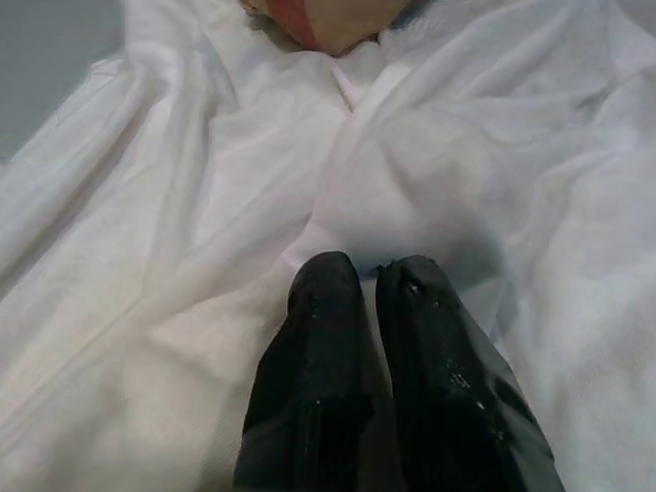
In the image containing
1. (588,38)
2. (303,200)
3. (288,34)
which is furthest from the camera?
(288,34)

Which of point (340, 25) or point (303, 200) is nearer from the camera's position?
point (303, 200)

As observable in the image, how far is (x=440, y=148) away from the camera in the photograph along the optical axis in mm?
113

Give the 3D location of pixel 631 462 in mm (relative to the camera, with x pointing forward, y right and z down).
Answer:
(80, 57, 41)

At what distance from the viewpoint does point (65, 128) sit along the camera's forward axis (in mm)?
201

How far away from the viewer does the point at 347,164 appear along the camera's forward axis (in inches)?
4.95

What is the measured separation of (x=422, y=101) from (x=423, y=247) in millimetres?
60

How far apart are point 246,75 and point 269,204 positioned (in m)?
0.090

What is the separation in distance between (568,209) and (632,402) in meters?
0.052

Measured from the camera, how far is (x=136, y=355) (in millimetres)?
104

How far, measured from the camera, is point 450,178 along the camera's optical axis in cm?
10.6

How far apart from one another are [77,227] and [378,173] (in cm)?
10.5

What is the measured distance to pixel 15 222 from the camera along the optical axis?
0.157 meters

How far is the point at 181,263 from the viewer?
12.4cm

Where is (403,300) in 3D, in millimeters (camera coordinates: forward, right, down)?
(78, 14, 10)

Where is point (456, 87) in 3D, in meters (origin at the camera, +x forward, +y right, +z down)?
(0.145, 0.044, -0.054)

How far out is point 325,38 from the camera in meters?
0.175

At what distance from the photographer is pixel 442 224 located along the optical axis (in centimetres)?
10.2

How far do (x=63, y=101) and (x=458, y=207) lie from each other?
0.217 m

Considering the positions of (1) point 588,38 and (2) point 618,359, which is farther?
(1) point 588,38

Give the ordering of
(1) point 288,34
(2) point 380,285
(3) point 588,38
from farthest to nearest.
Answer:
(1) point 288,34 > (3) point 588,38 > (2) point 380,285

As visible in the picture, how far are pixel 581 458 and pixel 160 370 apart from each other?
3.56 inches

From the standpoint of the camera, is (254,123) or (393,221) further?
(254,123)
